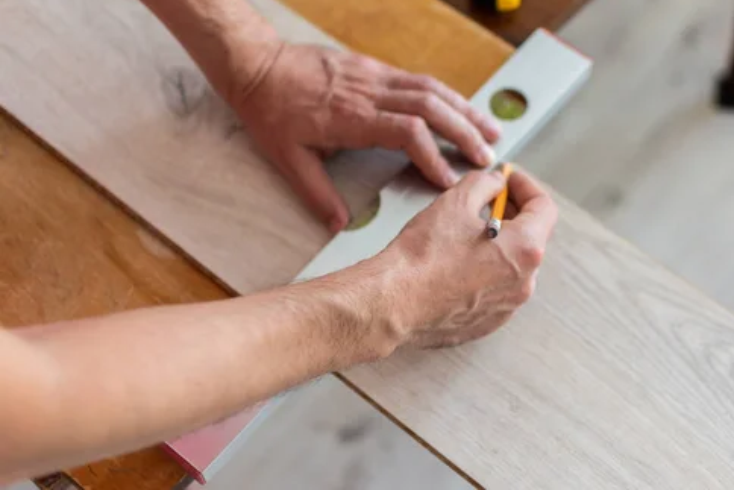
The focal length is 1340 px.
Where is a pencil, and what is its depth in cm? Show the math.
Pixel: (499, 205)
Endpoints: (492, 238), (508, 164)
Apparent span = √((508 − 492)² + (238 − 164)²) = 76 px
True span ≈ 4.8 cm
Depth = focal length × true span ÷ apparent span = 1340 × 4.8 ÷ 76 = 84.6 cm
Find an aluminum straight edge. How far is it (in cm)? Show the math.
Pixel: (411, 193)
Endpoints: (184, 484), (561, 43)
Apparent span = √((561 − 184)² + (484 − 43)²) = 580 px
True span ≈ 40.6 cm
Depth = focal length × true span ÷ apparent span = 1340 × 40.6 ÷ 580 = 93.8 cm
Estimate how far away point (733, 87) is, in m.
1.442
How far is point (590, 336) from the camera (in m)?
0.867
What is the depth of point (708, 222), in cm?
140.8
